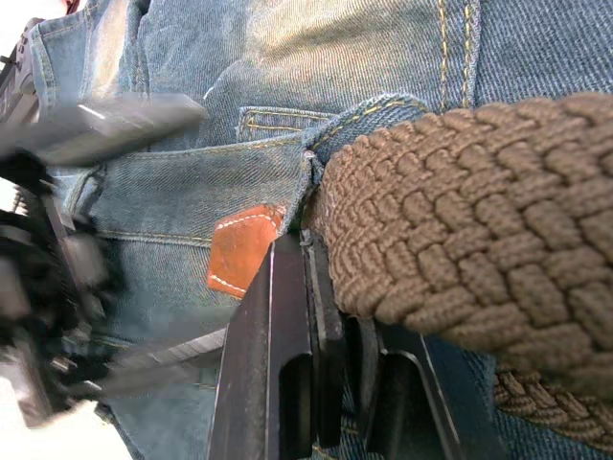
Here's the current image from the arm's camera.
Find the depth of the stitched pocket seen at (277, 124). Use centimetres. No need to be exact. roughly 13cm
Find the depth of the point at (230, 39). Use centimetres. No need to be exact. roughly 16cm
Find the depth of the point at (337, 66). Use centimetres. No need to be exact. roughly 12cm
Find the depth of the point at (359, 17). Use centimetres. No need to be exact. roughly 12cm
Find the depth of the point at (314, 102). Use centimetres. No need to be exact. roughly 12cm
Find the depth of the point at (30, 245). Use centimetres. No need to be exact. roughly 12cm
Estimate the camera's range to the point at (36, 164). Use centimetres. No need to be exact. roughly 12cm
